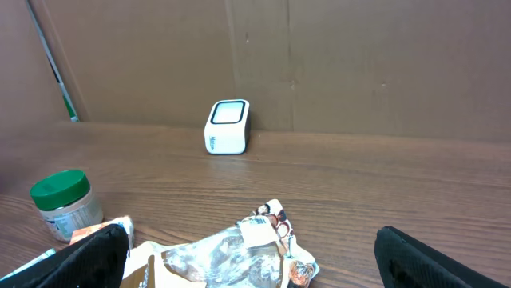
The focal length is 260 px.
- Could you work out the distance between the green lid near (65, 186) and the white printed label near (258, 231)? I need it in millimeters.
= 267
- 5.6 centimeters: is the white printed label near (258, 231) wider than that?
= No
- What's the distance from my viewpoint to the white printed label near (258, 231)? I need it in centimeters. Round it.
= 31
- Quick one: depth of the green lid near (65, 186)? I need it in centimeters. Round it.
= 35
